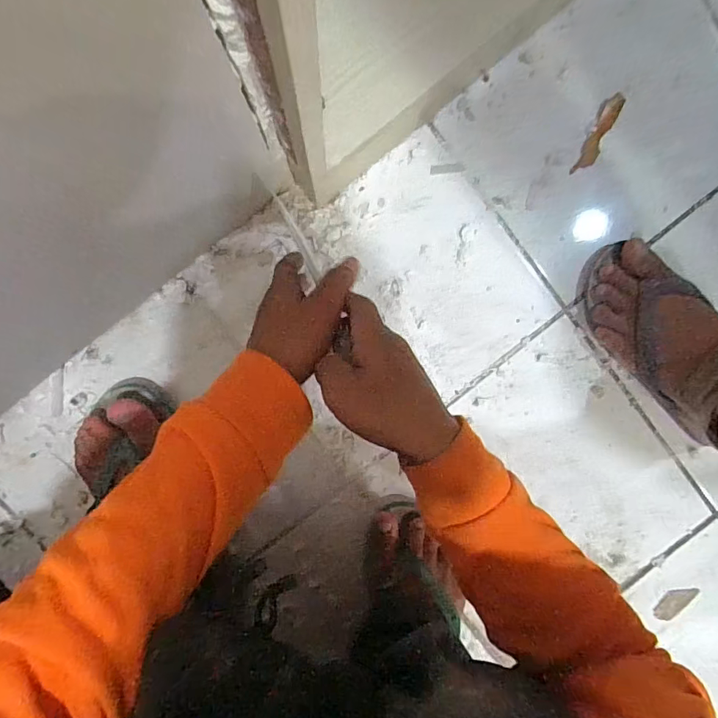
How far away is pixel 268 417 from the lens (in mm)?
293

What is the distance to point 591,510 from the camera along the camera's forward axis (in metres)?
0.530

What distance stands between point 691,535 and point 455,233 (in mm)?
438

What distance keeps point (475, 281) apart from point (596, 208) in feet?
0.478

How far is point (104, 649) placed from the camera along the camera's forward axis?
21.7cm

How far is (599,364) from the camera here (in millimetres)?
508

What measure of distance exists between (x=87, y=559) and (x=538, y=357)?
17.37 inches

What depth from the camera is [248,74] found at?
263 millimetres

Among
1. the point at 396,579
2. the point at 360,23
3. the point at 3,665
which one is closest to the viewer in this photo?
the point at 3,665

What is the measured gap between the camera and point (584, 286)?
1.620 ft

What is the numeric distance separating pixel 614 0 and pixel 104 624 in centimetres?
67.4

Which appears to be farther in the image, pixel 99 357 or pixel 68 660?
pixel 99 357

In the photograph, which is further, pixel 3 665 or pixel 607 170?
pixel 607 170

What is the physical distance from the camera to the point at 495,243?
1.608 ft

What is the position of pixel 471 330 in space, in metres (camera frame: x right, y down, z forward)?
(0.122, -0.031, 0.500)

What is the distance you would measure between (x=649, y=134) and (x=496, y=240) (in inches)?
7.58

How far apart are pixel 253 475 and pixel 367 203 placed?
1.033 ft

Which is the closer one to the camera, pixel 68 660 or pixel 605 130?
pixel 68 660

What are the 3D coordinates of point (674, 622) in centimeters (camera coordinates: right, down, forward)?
(36.3, 30.2, 53.0)

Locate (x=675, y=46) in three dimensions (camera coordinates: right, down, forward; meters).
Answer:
(0.332, -0.328, 0.485)

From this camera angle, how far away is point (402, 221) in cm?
48.7

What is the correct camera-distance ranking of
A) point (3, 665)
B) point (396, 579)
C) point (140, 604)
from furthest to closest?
1. point (396, 579)
2. point (140, 604)
3. point (3, 665)

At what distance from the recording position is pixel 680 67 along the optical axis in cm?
48.7
